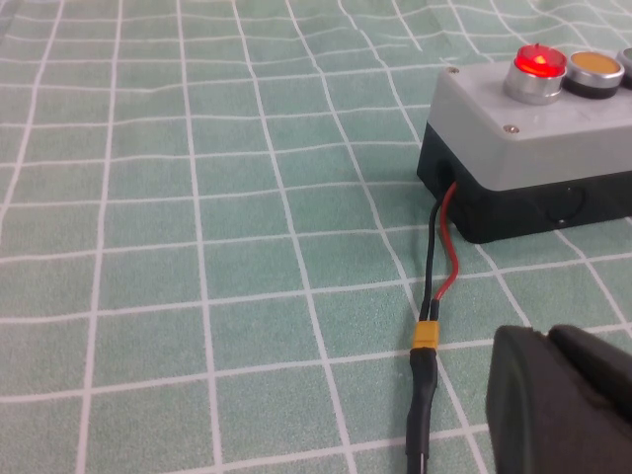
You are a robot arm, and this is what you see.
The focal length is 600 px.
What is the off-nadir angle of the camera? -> 47°.
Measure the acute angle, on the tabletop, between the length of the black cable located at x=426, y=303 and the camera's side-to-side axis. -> 77°.
